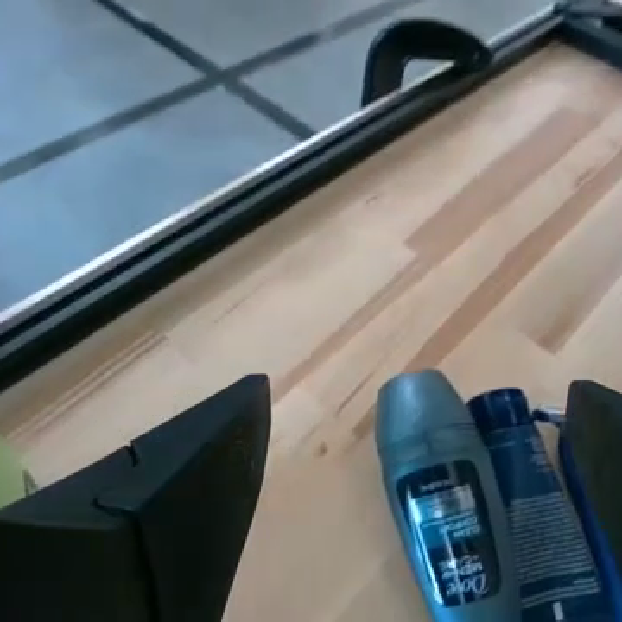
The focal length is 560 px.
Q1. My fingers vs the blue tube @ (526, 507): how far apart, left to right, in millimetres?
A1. 56 millimetres right.

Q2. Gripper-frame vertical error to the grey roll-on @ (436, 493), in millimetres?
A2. 84 millimetres down.

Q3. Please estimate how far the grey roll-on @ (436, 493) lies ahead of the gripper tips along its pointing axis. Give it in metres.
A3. Roughly 0.084 metres.

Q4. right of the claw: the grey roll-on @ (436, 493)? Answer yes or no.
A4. Yes.

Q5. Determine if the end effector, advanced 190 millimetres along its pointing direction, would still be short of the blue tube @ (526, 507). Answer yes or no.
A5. No.

